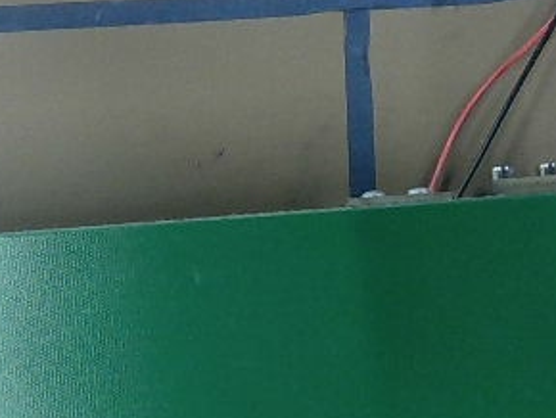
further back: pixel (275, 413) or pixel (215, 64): Pixel (215, 64)
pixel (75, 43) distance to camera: 35.4cm
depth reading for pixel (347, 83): 35.5cm
